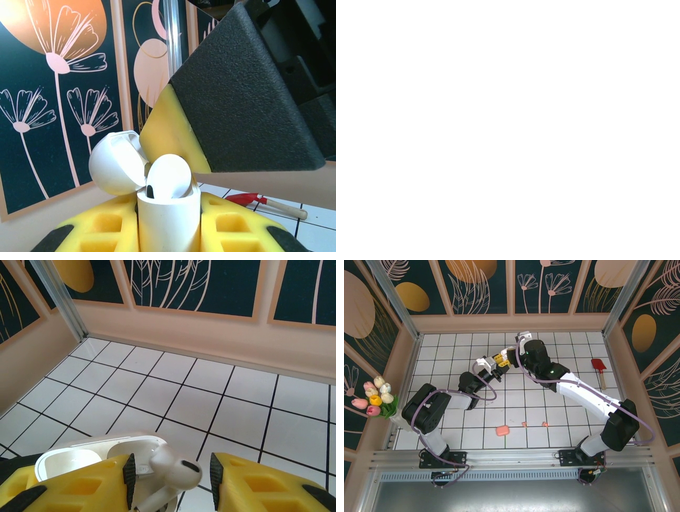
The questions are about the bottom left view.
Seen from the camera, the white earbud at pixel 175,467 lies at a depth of 3.7 inches.
